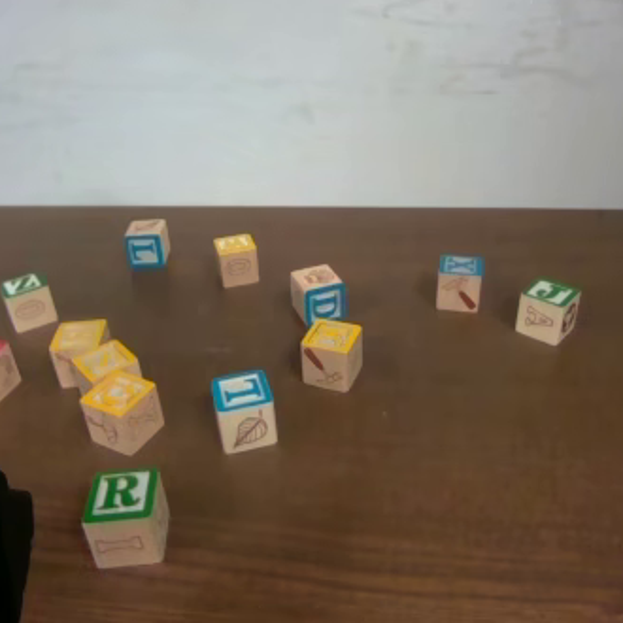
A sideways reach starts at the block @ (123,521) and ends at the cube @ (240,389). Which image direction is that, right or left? right
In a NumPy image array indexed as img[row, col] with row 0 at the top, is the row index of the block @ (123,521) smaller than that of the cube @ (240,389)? no
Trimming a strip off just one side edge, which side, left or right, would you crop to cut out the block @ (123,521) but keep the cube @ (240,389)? left
